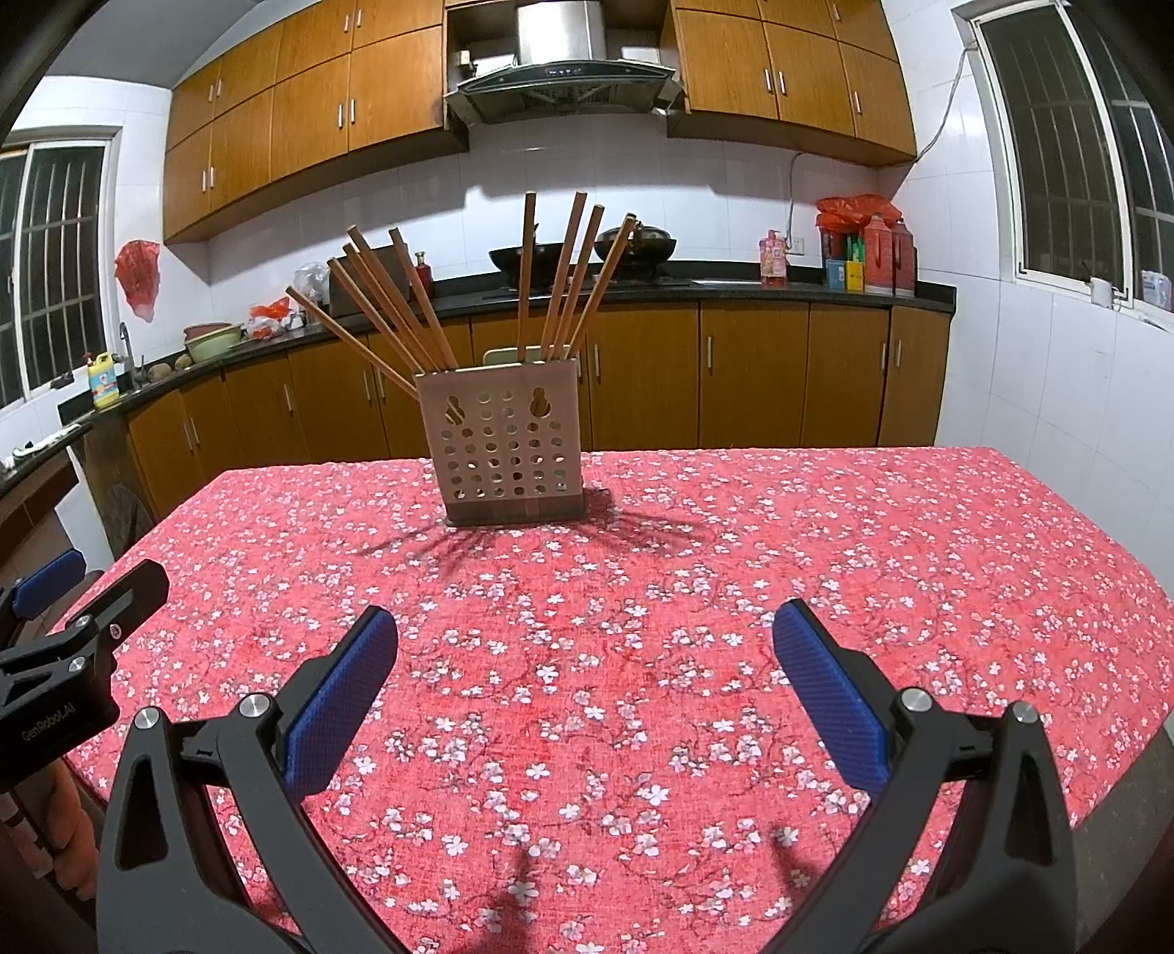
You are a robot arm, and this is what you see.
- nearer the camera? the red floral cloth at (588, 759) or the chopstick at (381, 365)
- The red floral cloth.
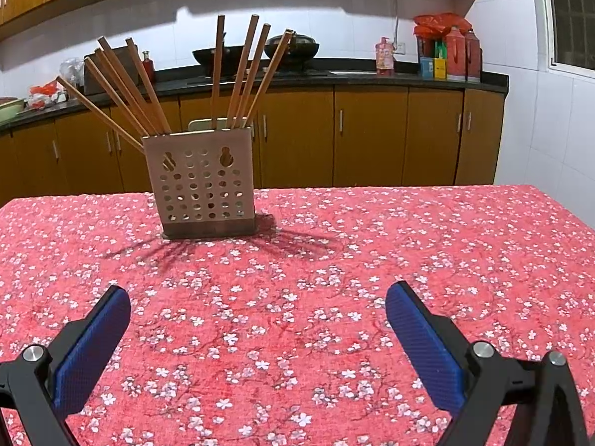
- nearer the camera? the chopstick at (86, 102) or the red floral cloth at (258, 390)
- The red floral cloth.
